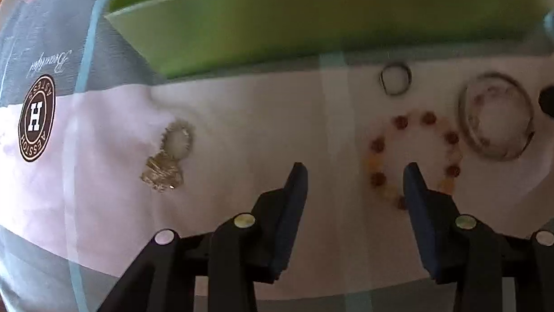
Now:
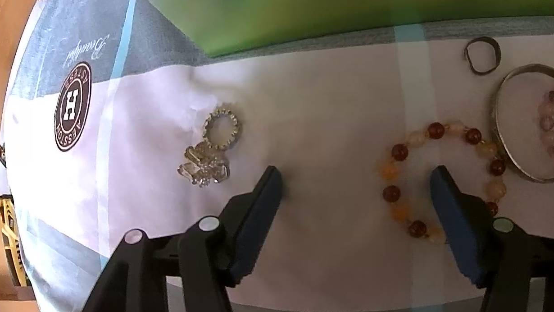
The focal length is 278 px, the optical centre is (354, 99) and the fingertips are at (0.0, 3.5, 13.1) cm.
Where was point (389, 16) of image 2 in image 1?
[318, 46]
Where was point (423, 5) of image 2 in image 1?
[343, 38]
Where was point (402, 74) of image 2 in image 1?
[326, 97]
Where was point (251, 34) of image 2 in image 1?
[201, 61]
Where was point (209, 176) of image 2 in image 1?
[166, 182]
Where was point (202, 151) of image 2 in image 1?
[160, 161]
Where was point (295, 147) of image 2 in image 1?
[239, 158]
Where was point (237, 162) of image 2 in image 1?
[189, 171]
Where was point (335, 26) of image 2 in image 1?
[271, 55]
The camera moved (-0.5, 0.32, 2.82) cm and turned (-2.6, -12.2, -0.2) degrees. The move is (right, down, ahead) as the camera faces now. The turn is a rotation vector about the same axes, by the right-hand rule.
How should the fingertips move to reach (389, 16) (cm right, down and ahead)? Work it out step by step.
In image 1: (318, 46)
Lens distortion: too large to triangulate
Depth ≈ 13.1 cm
Right of the camera = (x − centre x) × depth ÷ focal length = (389 − 354) × 13.1 ÷ 278 = 1.6 cm
Down from the camera = (y − centre y) × depth ÷ focal length = (16 − 99) × 13.1 ÷ 278 = -3.9 cm
Offset = (right, down, depth) − fingertips = (1.6, -3.9, 13.1) − (0.0, 3.5, 13.1) = (1.6, -7.4, 0.0) cm
Would the fingertips close on that exact spot? no
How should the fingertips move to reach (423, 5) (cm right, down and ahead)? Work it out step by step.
In image 1: (343, 38)
Lens distortion: too large to triangulate
Depth ≈ 12.4 cm
Right of the camera ≈ 3.3 cm
Down from the camera ≈ -4.4 cm
Offset = (right, down, depth) − fingertips = (3.3, -4.4, 12.4) − (0.0, 3.5, 13.1) = (3.3, -7.9, -0.7) cm
Would the fingertips close on that exact spot? no
